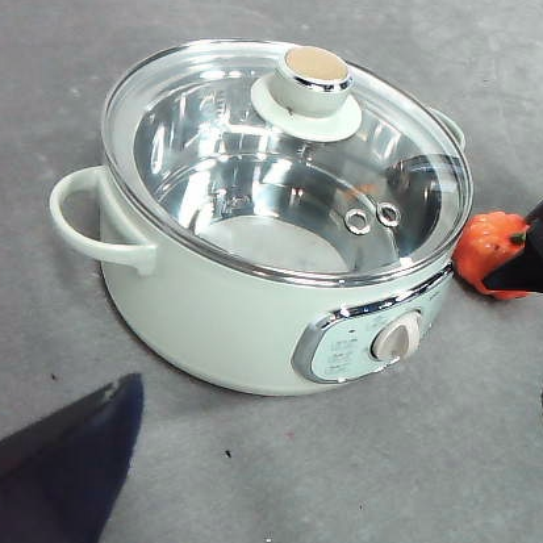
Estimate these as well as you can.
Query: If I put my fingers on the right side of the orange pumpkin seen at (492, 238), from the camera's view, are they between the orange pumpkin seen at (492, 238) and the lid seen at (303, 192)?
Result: No.
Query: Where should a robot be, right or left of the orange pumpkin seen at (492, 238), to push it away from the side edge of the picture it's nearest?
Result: Right.
